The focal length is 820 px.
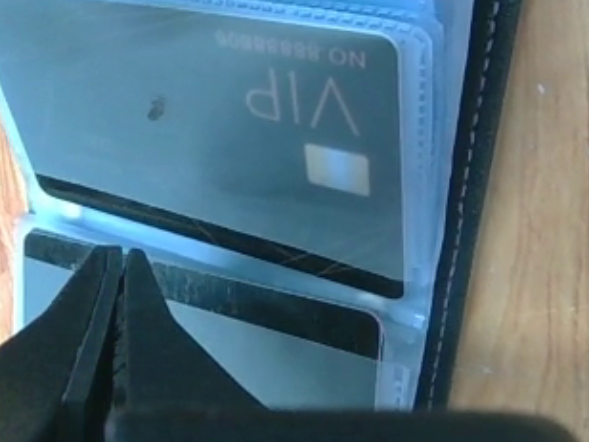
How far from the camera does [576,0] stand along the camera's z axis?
13.5 centimetres

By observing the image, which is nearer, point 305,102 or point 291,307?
point 305,102

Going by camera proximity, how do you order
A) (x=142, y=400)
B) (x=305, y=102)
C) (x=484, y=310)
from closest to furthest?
(x=142, y=400), (x=305, y=102), (x=484, y=310)

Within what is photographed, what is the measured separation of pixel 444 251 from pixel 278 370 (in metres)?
0.037

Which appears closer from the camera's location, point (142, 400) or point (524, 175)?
point (142, 400)

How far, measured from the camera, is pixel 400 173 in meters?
0.132

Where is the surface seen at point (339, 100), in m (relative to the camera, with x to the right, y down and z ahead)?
(0.006, -0.019, 0.128)

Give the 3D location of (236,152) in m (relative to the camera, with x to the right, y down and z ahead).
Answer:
(-0.010, -0.012, 0.143)

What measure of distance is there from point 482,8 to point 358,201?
0.120 feet

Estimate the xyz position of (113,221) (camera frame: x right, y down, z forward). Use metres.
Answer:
(-0.038, 0.000, 0.168)

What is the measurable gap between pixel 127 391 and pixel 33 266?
10.7cm

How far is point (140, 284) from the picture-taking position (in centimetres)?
12.1

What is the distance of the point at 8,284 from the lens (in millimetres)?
206

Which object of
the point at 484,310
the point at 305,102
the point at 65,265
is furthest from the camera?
the point at 65,265

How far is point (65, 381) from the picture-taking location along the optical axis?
84 millimetres

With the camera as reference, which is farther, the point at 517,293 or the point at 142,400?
the point at 517,293

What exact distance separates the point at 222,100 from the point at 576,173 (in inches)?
2.28

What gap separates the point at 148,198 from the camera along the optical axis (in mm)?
159

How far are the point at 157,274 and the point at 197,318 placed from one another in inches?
0.48

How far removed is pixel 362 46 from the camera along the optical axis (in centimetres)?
12.2

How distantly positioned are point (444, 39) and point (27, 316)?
0.373 ft

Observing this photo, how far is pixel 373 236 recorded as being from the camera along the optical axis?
14.1 centimetres

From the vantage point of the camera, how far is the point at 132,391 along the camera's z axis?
8.2 centimetres
